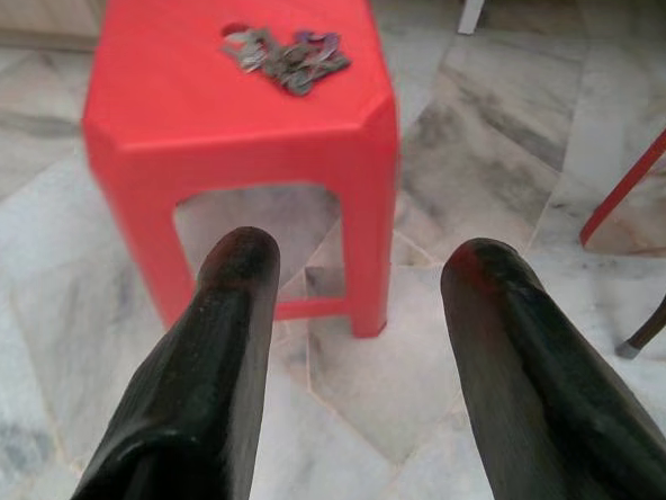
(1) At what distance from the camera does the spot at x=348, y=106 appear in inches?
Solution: 14.9 inches
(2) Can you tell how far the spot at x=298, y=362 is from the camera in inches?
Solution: 29.1 inches
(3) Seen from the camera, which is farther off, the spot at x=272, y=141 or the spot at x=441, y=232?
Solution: The spot at x=441, y=232
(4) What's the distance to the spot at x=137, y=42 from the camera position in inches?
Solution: 16.3 inches
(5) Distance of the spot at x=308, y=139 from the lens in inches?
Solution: 14.4 inches
